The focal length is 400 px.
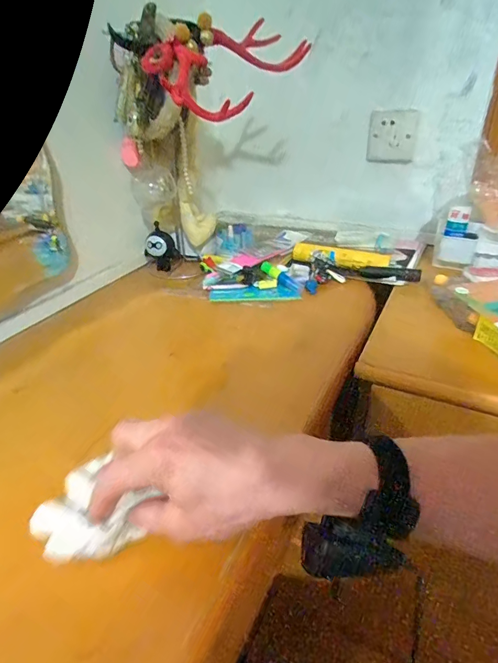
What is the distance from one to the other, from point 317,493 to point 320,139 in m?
0.989

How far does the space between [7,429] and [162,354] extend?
0.211 m

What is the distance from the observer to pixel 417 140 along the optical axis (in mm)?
759

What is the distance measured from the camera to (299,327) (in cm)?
64.4

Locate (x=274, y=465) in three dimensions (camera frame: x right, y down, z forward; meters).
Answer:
(0.017, 0.087, 0.264)

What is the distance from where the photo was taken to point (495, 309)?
52.0 centimetres

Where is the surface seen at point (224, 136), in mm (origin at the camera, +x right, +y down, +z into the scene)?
(-59, -464, 959)

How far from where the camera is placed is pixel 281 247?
0.785 m

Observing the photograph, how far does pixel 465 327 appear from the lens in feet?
1.840

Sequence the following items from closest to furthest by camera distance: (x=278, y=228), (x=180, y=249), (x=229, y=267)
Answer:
(x=229, y=267), (x=180, y=249), (x=278, y=228)

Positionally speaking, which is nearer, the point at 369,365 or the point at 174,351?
the point at 369,365

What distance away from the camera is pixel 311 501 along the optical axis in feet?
0.837

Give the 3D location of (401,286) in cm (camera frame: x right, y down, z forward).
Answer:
(25.8, -7.6, 68.3)

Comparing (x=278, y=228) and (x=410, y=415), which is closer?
(x=410, y=415)

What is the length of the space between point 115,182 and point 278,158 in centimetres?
49.0

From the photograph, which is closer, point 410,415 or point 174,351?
point 410,415

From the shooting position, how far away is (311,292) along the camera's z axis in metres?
0.683

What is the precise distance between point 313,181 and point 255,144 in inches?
8.03

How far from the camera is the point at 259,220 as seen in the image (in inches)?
39.76

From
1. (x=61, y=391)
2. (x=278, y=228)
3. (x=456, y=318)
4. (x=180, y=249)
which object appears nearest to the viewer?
(x=61, y=391)

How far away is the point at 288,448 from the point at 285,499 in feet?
0.111

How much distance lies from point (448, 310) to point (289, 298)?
0.239 metres

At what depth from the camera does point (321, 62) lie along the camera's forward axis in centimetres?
88.5
